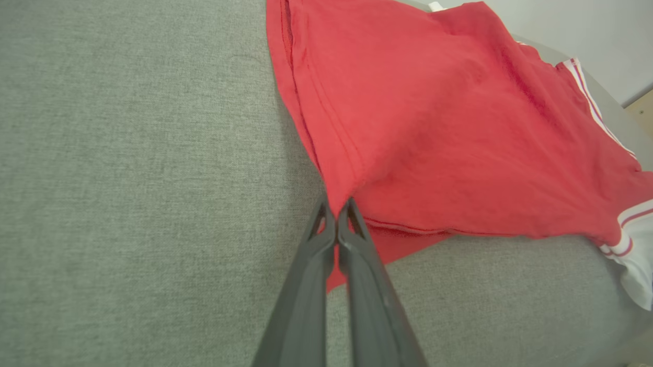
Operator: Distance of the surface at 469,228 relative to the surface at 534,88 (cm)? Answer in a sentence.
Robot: A straight line from the surface at 534,88 to the surface at 469,228 would be 20.3 cm long.
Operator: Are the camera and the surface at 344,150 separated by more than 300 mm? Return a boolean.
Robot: False
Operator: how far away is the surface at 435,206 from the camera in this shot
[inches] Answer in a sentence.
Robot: In this image, the depth of the surface at 435,206 is roughly 6.5 in.
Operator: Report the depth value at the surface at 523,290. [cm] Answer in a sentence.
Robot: From the lens, the surface at 523,290 is about 16.5 cm away.
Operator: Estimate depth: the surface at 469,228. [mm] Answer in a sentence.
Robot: The surface at 469,228 sits 168 mm from the camera.
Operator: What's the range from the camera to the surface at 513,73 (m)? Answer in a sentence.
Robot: Relative to the camera, the surface at 513,73 sits at a depth of 0.274 m.
